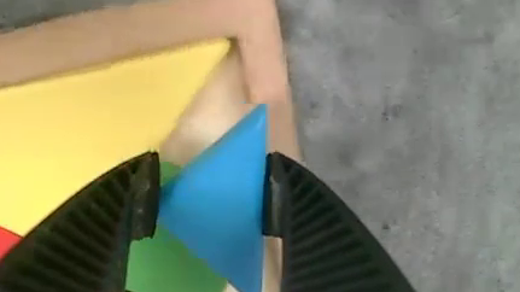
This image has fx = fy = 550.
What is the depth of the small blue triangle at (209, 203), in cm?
12.5
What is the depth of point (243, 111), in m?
0.144
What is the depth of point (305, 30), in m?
0.142
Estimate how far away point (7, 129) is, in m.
0.136
